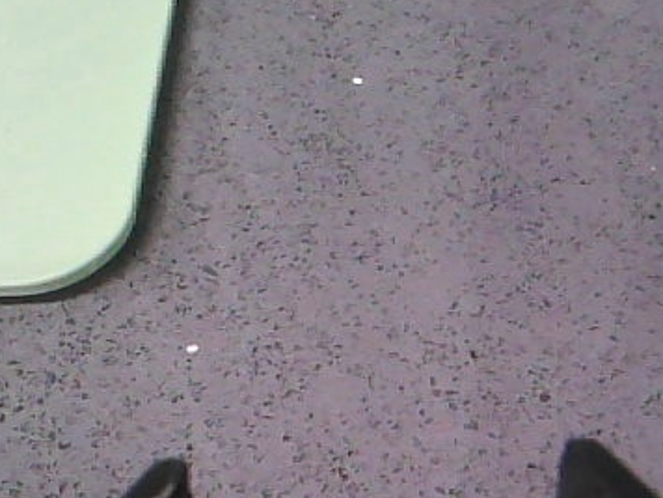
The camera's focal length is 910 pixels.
- point (108,487) distance to camera (m): 0.281
- point (179,278) distance to camera (m): 0.329
- point (418,319) distance to camera (m): 0.310
- point (364,405) distance to camera (m): 0.291
- point (583,109) distance to camera (m): 0.368
- point (90,68) distance to camera (m): 0.401
